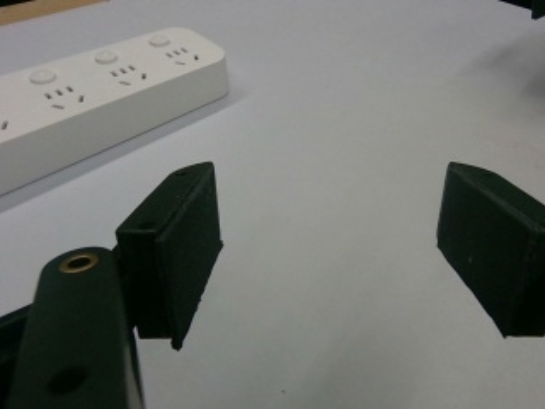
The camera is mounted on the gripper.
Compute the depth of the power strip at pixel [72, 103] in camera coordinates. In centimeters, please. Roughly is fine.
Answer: Estimated at 23 centimeters.
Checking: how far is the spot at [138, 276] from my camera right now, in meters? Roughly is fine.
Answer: That's 0.08 meters.
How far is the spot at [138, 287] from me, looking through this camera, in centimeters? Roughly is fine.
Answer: The spot at [138, 287] sits about 8 centimeters away.
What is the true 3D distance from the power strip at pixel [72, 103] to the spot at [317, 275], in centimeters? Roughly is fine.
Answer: approx 18 centimeters
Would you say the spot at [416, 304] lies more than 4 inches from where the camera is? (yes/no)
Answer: yes
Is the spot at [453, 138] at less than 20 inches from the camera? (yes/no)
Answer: yes
